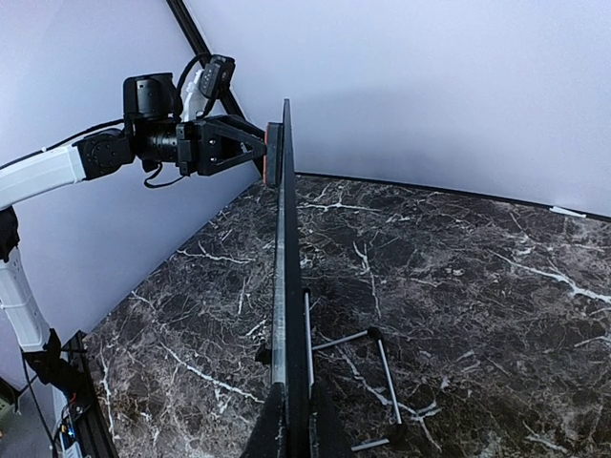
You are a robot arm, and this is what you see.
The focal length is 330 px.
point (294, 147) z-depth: 84.1 cm
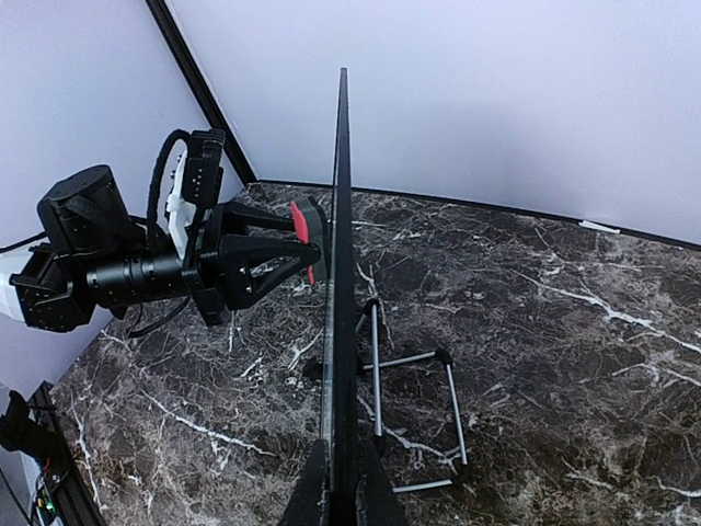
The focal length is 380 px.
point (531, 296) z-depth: 41.7 cm
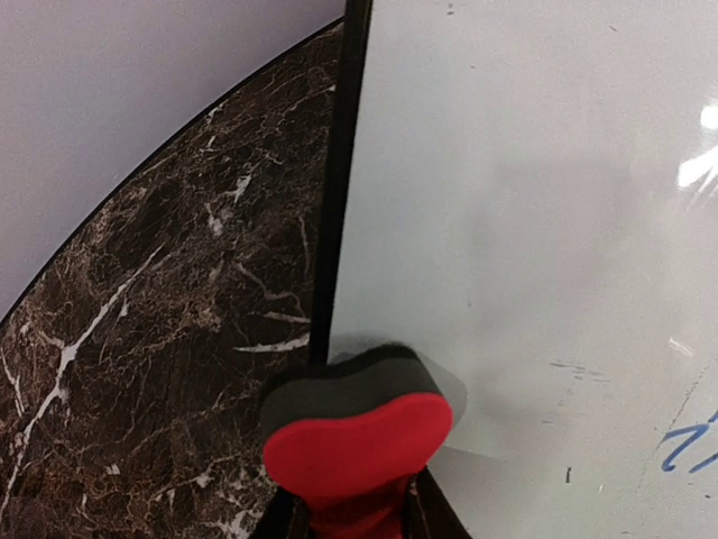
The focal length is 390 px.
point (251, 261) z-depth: 20.1 cm
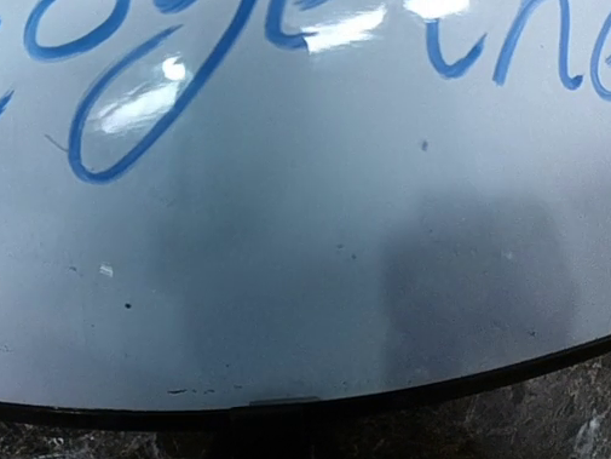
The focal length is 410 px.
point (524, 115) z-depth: 9.4 cm
